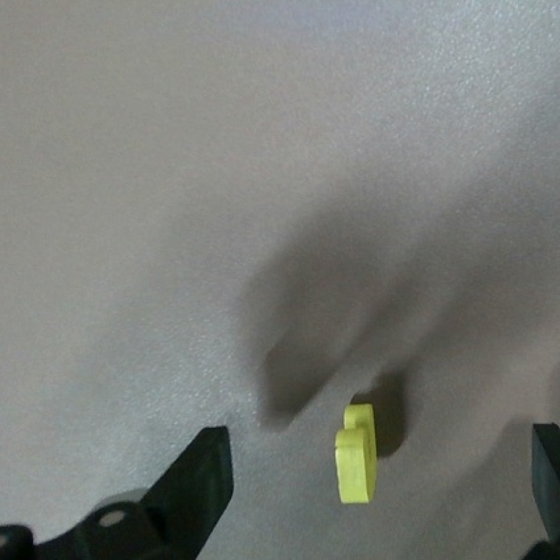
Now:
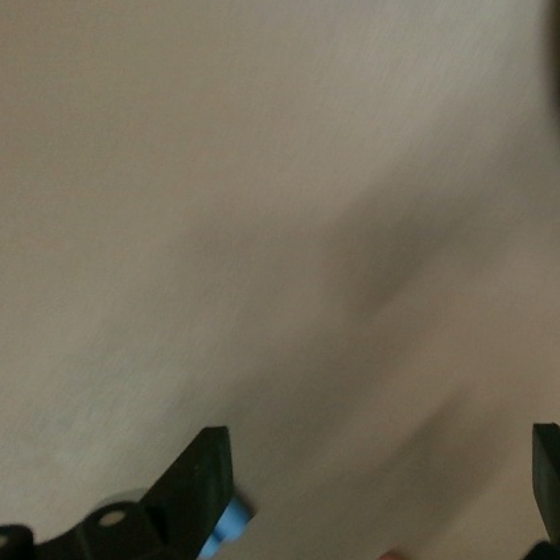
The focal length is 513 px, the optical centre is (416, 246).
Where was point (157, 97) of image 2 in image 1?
[230, 79]
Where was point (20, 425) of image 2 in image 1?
hidden
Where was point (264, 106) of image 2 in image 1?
[374, 75]
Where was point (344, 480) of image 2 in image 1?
out of view
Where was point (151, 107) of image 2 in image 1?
[222, 95]
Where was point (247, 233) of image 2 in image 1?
[363, 254]
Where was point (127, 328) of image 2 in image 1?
[218, 391]
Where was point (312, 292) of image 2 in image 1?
[456, 328]
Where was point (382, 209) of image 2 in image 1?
[547, 204]
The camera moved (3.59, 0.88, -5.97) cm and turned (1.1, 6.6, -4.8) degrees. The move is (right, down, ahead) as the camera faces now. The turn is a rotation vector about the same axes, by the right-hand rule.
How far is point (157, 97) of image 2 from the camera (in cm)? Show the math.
Match in image 1: (230, 79)
Lens distortion: small
Without the rotation = (230, 79) rotated by (-1.1, -6.6, 4.8) degrees = (177, 64)
Shift in y = 64 − 97 = -33 px
Pixels from centre = 64 − 246 = -182 px
Depth = (focal length × move down − pixels from centre × move ahead) / shift = (513 × 0.88 − (-182) × (-5.97)) / (-33) = (451.44 − 1086.54) / (-33) = -635.1 / (-33) = 19.2 cm
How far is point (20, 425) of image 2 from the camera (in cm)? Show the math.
Match in image 1: hidden, so can't triangulate
Depth ≈ 21.5 cm
